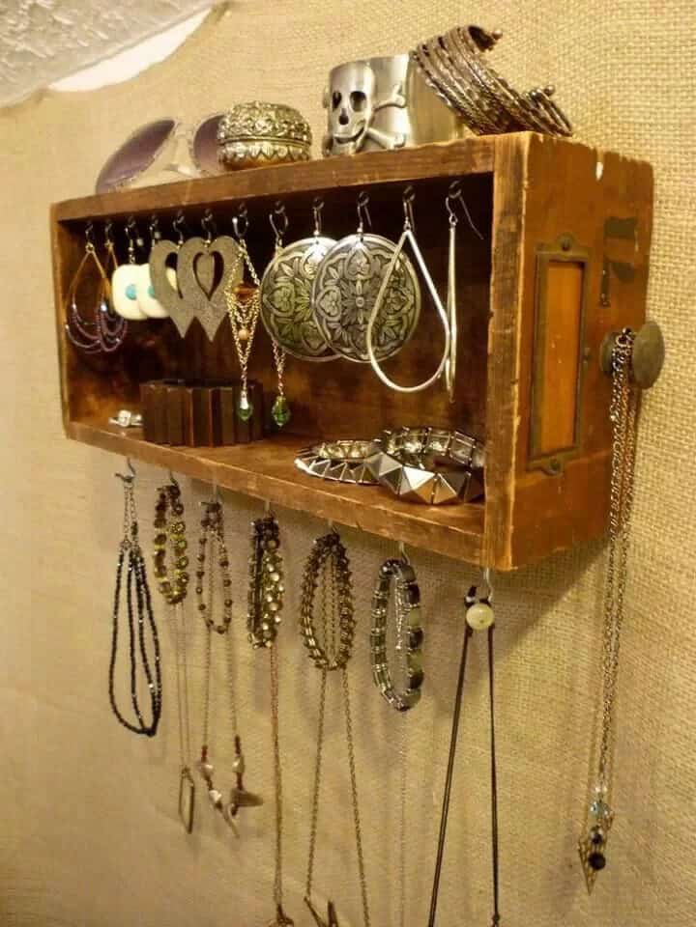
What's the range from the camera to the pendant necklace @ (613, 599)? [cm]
62.6 centimetres.
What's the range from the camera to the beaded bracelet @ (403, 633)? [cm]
64.1 centimetres.
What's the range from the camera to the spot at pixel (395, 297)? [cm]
57.0 centimetres.
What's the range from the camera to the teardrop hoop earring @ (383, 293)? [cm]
56.4 centimetres.
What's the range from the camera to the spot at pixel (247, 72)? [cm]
78.9 centimetres.
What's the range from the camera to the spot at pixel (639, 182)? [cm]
57.2 centimetres.
